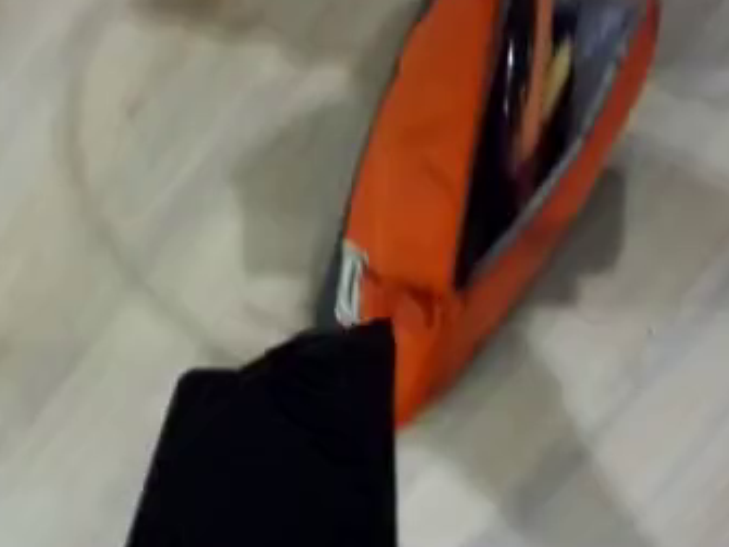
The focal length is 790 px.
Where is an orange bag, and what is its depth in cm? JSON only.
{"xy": [450, 244], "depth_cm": 30.9}
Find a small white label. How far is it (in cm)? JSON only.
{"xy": [352, 259], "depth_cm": 36.2}
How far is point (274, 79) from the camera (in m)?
0.384
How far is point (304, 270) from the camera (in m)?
0.405
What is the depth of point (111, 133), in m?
0.382
